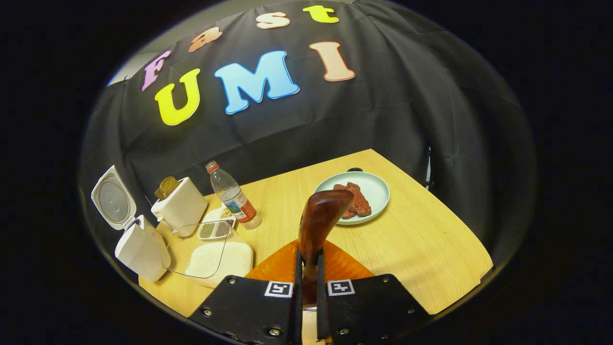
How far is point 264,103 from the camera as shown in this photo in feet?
1.976

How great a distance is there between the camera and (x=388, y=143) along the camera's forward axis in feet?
2.274

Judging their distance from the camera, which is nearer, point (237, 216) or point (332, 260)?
point (332, 260)

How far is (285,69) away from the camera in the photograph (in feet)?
1.760

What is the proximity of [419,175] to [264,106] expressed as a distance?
0.855 m

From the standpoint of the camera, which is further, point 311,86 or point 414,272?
point 311,86

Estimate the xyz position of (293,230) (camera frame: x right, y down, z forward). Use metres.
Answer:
(-0.036, 0.154, 0.355)

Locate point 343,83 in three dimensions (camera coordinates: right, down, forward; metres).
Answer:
(0.169, -0.494, 0.589)

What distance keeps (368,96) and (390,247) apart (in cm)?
72.5

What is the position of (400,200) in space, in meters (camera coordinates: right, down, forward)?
(0.230, 0.071, 0.328)

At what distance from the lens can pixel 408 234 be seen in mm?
241

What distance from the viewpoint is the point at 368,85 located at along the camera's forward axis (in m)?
0.592

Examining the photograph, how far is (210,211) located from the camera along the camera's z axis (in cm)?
50.6

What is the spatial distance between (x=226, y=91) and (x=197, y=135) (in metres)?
0.292

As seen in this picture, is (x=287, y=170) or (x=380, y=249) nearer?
(x=380, y=249)

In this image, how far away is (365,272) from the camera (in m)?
0.080

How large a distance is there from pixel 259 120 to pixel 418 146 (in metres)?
0.769

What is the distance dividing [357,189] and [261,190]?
1.183 feet

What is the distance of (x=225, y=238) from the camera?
354mm

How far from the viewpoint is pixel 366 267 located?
215mm

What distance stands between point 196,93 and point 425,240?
3.396 feet

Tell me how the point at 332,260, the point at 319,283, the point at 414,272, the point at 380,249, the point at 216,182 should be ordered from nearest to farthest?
the point at 319,283
the point at 332,260
the point at 414,272
the point at 380,249
the point at 216,182

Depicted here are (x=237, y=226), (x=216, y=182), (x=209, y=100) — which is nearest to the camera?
(x=216, y=182)
